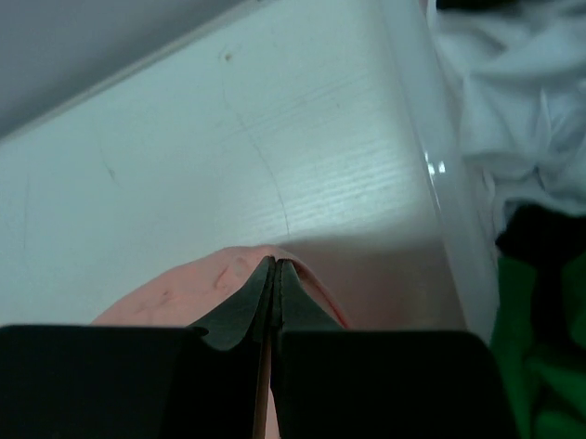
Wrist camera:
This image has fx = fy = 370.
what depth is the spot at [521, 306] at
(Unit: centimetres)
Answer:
About 11.6 cm
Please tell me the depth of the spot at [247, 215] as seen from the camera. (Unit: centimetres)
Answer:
About 26.2 cm
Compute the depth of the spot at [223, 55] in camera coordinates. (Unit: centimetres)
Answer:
About 26.5 cm
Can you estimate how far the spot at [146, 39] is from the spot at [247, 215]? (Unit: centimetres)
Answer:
About 15.6 cm
